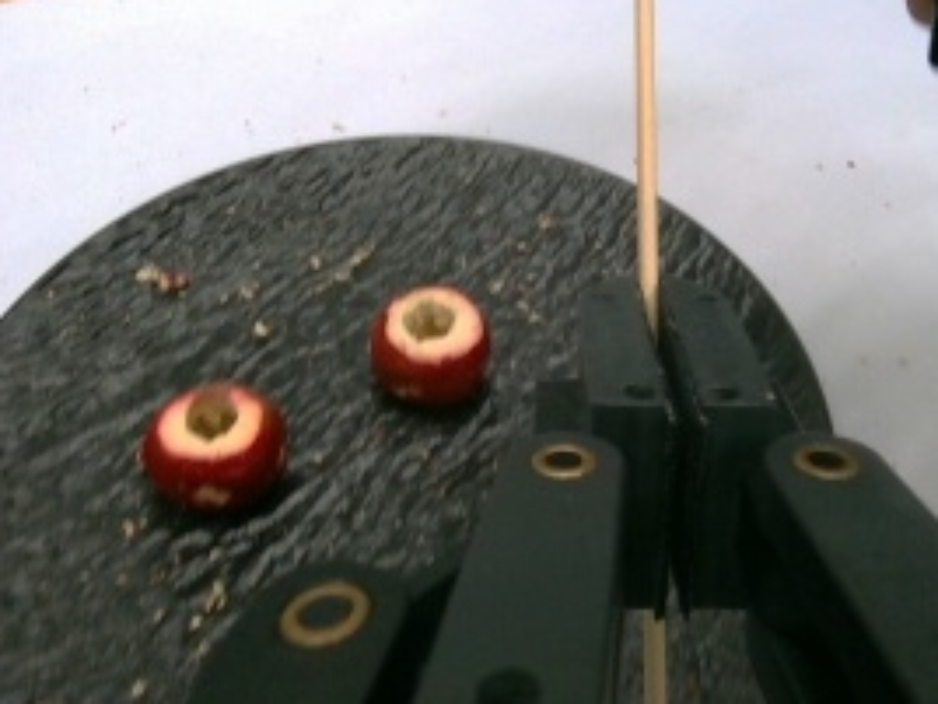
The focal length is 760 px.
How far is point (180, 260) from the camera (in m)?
0.21
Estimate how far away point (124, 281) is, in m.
0.20
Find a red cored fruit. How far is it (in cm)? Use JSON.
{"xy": [428, 330], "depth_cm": 19.9}
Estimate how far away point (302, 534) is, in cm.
17.1
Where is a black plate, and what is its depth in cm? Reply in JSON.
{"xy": [75, 586], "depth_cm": 15.1}
